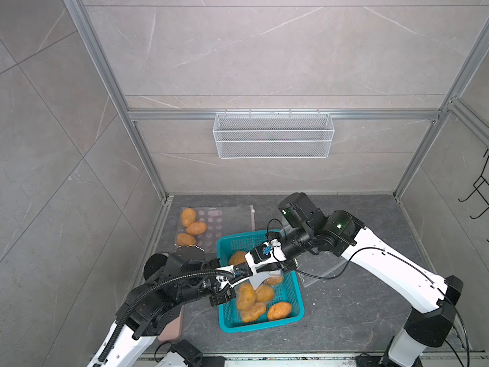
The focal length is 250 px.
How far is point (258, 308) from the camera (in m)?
0.820
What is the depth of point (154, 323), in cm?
42.0
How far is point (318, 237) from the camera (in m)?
0.491
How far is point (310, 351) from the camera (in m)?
0.798
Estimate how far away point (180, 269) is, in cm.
44.8
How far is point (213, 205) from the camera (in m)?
1.200
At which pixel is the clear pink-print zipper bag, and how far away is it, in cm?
(200, 228), 104.5 cm
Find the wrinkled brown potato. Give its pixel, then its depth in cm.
(188, 214), 108.5 cm
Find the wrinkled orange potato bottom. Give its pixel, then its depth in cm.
(280, 310), 80.9 cm
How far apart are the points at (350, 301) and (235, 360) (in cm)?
44.2
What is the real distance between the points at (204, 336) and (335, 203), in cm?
80.4
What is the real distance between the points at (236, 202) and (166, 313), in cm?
80.4
